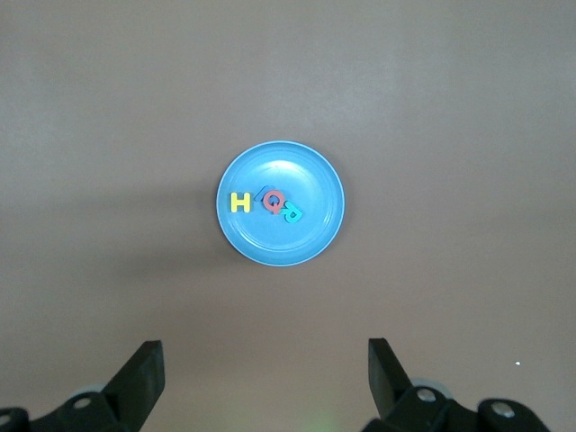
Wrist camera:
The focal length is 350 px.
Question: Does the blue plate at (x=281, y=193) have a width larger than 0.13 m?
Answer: Yes

